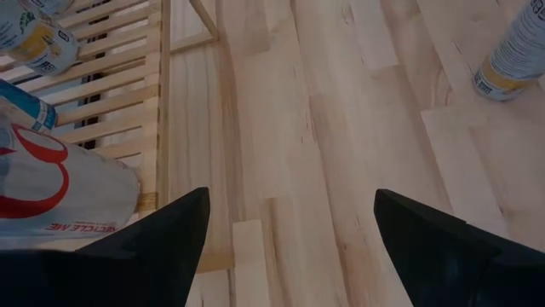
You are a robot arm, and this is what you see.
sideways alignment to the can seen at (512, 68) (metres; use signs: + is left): -0.242
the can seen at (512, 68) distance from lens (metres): 0.290
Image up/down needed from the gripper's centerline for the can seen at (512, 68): up
